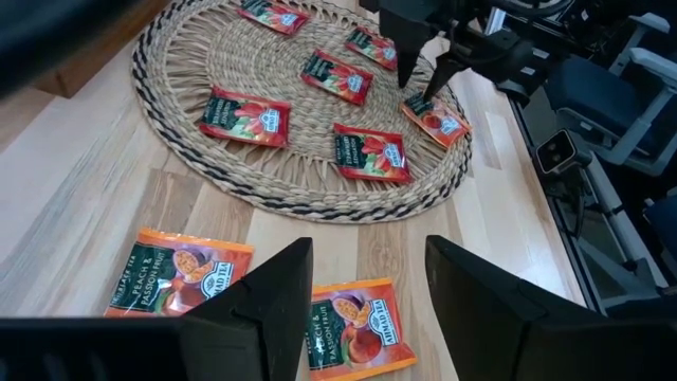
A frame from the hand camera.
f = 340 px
**Question:** Does a 1.7in opening suffice to grasp the red square strawberry tea sachet at (245, 118) across its width?
**Answer:** no

**Question:** Depth to the orange tea sachet at (182, 268), please. In inches, please. Just the number.
**Answer:** 8.9

